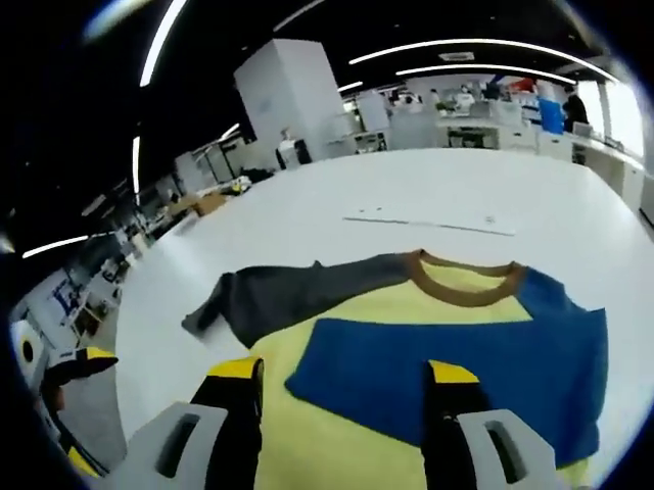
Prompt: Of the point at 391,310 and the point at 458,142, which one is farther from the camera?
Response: The point at 458,142.

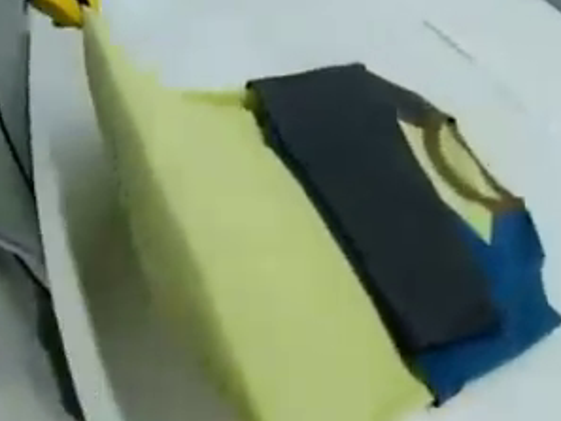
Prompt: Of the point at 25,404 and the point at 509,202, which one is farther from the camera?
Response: The point at 509,202.

